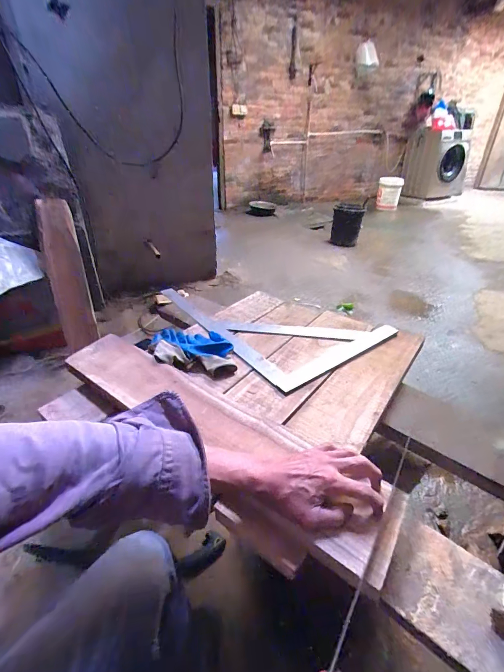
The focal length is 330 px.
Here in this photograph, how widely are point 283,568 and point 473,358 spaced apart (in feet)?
5.601

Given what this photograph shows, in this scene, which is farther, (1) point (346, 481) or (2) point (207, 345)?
(2) point (207, 345)

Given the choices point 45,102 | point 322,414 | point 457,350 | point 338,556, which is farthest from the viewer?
point 457,350

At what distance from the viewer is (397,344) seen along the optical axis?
2.742 feet

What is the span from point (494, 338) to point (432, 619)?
6.345ft

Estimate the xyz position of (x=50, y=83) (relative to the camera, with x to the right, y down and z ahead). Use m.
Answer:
(-0.695, -0.869, 1.148)

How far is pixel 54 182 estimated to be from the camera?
1407 mm

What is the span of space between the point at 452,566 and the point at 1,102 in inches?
72.25

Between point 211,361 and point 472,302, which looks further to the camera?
point 472,302

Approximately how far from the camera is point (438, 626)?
1.292ft

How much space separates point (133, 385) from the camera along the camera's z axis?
0.635 metres

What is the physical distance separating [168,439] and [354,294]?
220.1 cm

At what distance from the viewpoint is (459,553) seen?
461 mm

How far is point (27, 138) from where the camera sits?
1.287 metres

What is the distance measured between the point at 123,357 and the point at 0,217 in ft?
3.678

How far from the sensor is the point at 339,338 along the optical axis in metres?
0.850

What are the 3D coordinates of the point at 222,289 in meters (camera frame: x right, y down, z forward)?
(-0.187, -0.297, 2.128)

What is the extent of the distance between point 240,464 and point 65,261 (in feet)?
4.744

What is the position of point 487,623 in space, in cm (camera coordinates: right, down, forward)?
(28.1, 34.3, 39.7)

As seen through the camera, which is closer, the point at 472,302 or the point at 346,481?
the point at 346,481

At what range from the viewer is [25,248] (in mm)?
1358

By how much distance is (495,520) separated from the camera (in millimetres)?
967

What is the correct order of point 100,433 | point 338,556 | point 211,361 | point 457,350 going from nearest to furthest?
point 100,433 → point 338,556 → point 211,361 → point 457,350
